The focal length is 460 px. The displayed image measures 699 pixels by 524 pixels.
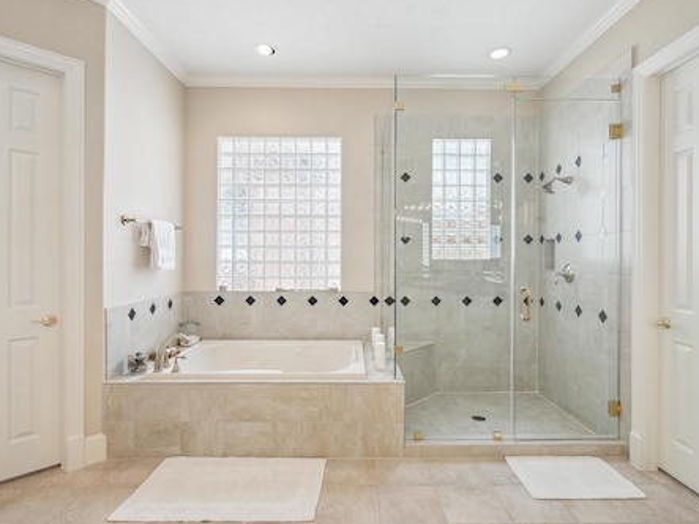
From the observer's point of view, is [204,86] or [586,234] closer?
[586,234]

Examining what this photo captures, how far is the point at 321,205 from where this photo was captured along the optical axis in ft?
12.7

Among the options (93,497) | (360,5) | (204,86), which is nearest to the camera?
(93,497)

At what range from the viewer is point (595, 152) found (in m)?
2.84

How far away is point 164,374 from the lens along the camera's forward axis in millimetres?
2703

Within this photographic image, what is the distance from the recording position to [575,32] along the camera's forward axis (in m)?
3.00

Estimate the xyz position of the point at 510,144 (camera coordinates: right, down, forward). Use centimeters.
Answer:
(103, -75, 293)

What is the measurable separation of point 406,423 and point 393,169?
1649mm

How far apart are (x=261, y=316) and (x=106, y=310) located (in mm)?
1324

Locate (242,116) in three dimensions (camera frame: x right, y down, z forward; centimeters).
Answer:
(-89, -121, 381)

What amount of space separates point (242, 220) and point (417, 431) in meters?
2.20

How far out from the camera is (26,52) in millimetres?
2345

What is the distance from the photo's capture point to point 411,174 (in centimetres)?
302

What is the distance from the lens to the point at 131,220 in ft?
9.38

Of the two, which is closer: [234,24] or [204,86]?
[234,24]

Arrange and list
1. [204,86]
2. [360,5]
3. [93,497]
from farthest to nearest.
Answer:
[204,86]
[360,5]
[93,497]

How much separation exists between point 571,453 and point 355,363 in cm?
138

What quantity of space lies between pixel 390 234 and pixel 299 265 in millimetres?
885

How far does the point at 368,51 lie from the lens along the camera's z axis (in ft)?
10.7

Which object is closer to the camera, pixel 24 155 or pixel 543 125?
pixel 24 155

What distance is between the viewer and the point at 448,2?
104 inches

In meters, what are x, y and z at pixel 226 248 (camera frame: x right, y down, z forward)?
(-1.03, -0.11, 3.85)

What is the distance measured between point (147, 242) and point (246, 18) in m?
1.54
